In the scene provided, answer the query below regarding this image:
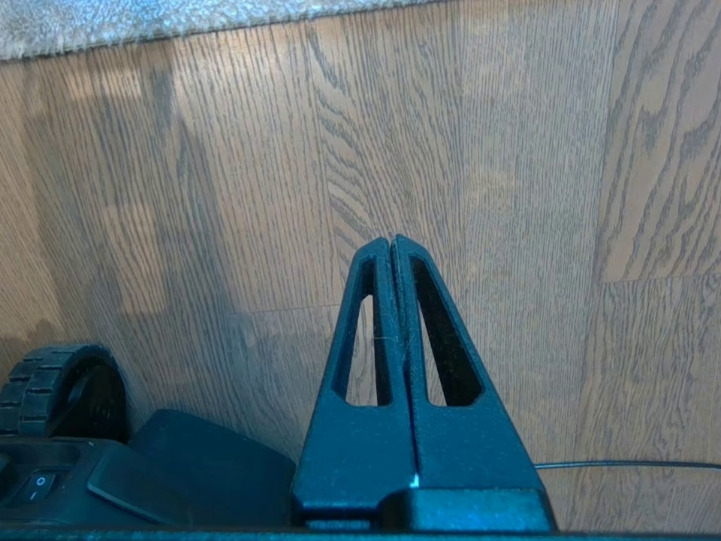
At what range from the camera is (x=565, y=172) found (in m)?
0.440

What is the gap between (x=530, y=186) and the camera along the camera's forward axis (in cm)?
44.6

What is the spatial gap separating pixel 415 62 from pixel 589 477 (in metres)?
0.518

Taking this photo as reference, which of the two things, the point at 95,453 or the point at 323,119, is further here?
the point at 323,119

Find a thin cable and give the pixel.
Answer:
[680,464]

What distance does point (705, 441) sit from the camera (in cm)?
56.6

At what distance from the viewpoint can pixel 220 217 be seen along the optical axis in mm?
472

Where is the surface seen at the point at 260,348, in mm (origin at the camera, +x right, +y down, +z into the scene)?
(-111, 87, 532)

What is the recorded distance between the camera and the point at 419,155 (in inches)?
17.32

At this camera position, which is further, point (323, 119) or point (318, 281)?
point (318, 281)

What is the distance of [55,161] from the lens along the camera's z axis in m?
0.453

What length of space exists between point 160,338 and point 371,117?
33.1 cm

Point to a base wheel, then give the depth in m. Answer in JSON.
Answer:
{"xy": [53, 387], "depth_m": 0.438}

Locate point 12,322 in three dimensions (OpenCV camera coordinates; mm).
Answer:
(-390, 59, 531)

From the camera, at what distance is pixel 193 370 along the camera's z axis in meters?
0.548

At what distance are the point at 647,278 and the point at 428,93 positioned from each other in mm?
284

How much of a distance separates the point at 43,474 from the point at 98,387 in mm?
154

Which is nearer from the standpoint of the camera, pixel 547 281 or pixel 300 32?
pixel 300 32

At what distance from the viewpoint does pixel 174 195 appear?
464mm
